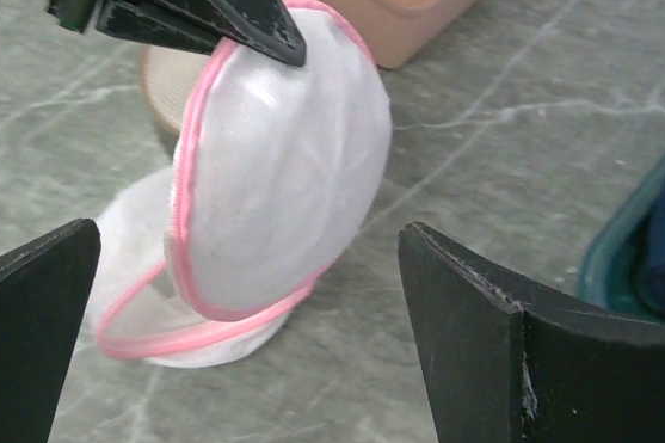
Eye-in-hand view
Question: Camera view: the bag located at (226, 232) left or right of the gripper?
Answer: Left.

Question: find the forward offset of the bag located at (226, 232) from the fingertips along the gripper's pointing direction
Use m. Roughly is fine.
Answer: Approximately 0.03m.

